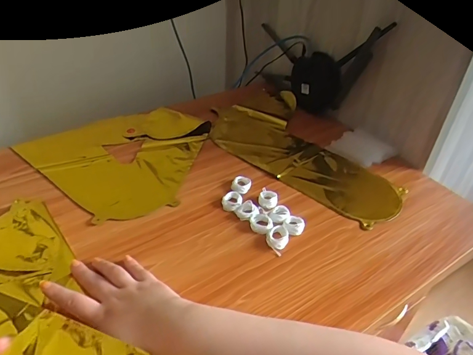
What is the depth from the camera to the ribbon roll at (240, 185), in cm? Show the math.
Edge pixels: (232, 180), (250, 188)
True size across the line of sight: about 3.0 cm
Apparent size = sqrt((250 - 232)^2 + (188 - 180)^2) = 20 px
Focal length: about 380 px
Depth = focal length * true size / apparent size = 380 * 3.0 / 20 = 57.0 cm
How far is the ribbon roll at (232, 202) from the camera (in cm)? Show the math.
Edge pixels: (221, 201), (242, 201)
True size across the line of sight: about 3.1 cm
Apparent size = 242 - 221 = 21 px
Depth = focal length * true size / apparent size = 380 * 3.1 / 21 = 56.1 cm
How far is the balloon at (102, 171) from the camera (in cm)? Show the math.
Edge pixels: (39, 172), (210, 122)
True size across the line of sight: about 30.1 cm
Apparent size = sqrt((210 - 39)^2 + (172 - 122)^2) = 178 px
Depth = focal length * true size / apparent size = 380 * 30.1 / 178 = 64.3 cm
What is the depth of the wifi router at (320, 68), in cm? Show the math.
Edge pixels: (261, 25), (396, 25)
True size across the line of sight: about 26.7 cm
Apparent size = 396 - 261 = 135 px
Depth = focal length * true size / apparent size = 380 * 26.7 / 135 = 75.2 cm
